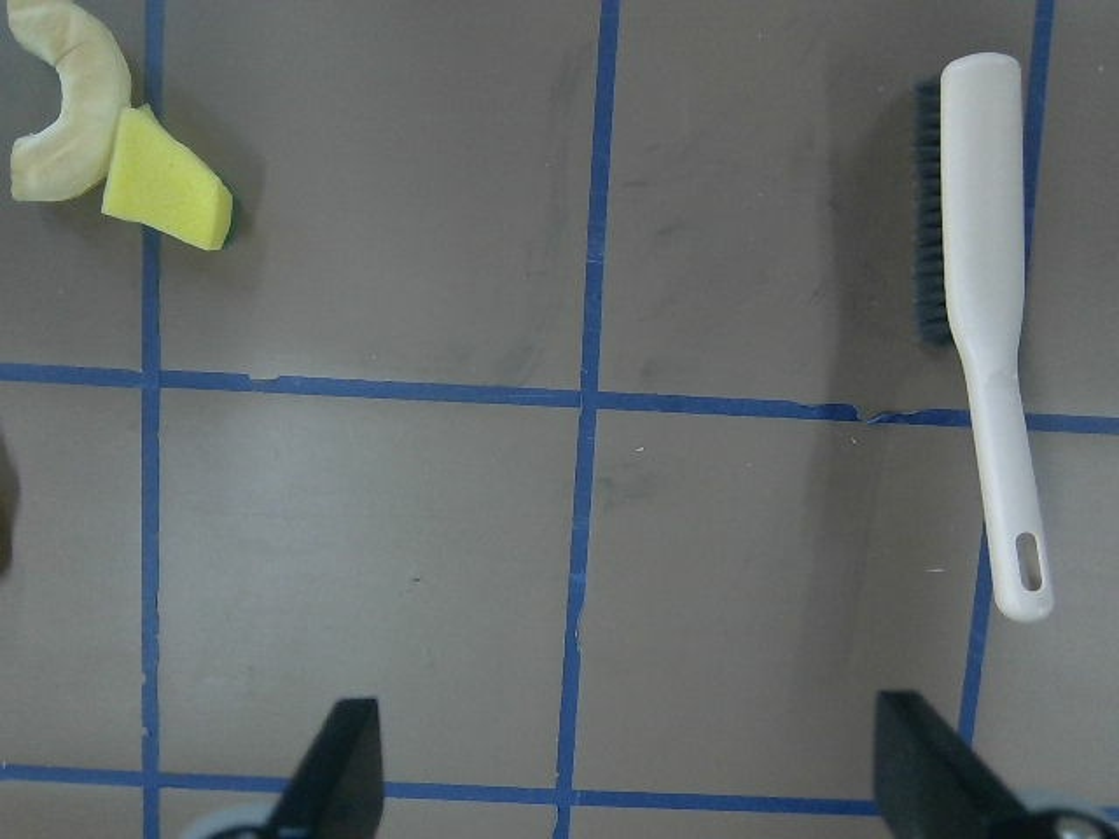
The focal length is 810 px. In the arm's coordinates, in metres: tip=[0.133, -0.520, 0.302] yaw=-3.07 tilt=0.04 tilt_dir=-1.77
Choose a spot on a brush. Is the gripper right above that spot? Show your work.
Brush: pixel (981, 299)
Where the gripper would land: (580, 493)
Offset right in the picture ≈ 0.199 m
Offset up in the picture ≈ 0.101 m
Picture right, in the arm's axes = (cos(yaw), sin(yaw)) = (cos(-3.07), sin(-3.07)) = (-0.997, -0.072)
Picture up, in the arm's axes = (-sin(yaw), cos(yaw)) = (0.072, -0.997)
Move = offset right × picture right + offset up × picture up = 0.199 × (-0.997, -0.072) + 0.101 × (0.072, -0.997) = (-0.191, -0.115) m
Target = tip + move = (0.133, -0.520) + (-0.191, -0.115) = (-0.058, -0.635) m
Length of the move = √((-0.191)² + (-0.115)²) = 0.223 m
Lined up (within 0.02 m)? 0.223 ≥ 0.02, so no
